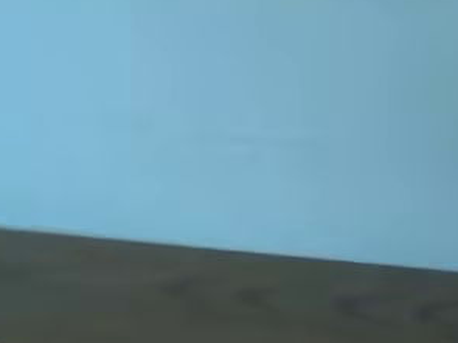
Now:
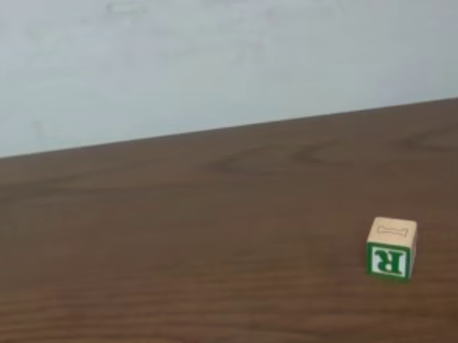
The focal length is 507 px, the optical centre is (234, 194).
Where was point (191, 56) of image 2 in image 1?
[174, 176]
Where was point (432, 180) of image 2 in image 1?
out of view
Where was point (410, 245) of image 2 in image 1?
out of view
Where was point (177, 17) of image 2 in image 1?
[170, 142]
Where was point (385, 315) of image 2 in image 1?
out of view
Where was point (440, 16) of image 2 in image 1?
[396, 194]
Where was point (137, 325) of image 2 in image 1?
out of view
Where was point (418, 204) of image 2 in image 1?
out of view
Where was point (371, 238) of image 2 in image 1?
out of view
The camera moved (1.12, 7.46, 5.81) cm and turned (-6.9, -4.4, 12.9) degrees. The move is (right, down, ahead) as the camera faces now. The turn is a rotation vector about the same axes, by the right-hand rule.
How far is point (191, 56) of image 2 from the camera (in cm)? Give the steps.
Same point in image 1: (174, 176)
Lens distortion: small
Without the rotation = (174, 176) rotated by (6.9, 4.4, -12.9) degrees = (203, 125)
Disparity in y = 125 - 56 = 69 px
Pixels from centre = 125 - 194 = -69 px
Depth = (focal length × move down - pixels from centre × move ahead) / disparity = (507 × 7.46 - (-69) × 5.81) / 69 = (3782.22 - (-400.89)) / 69 = 4183.11 / 69 = 60.6 cm
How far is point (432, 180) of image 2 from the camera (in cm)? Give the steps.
Same point in image 1: out of view, so can't triangulate
Depth ≈ 45.1 cm
